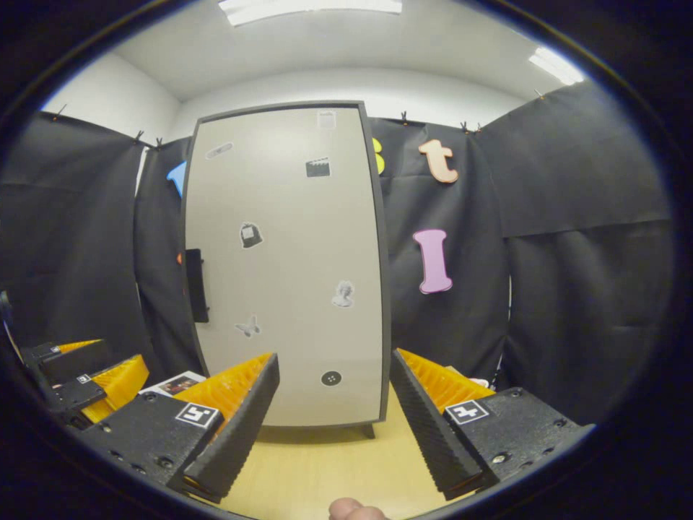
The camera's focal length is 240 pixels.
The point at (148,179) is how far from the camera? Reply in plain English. Measured from the camera, the point at (148,179) is 714 millimeters away.
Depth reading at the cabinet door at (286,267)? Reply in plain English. In camera coordinates, the cabinet door at (286,267) has a depth of 373 millimeters.
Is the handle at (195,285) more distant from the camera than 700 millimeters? no
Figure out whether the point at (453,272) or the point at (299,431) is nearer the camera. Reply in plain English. For the point at (299,431) versus the point at (453,272), closer to the camera is the point at (299,431).
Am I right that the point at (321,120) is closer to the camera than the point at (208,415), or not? no
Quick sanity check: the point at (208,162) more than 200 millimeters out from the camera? yes
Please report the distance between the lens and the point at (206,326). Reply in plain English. The scene depth at the point at (206,326) is 354 millimeters.
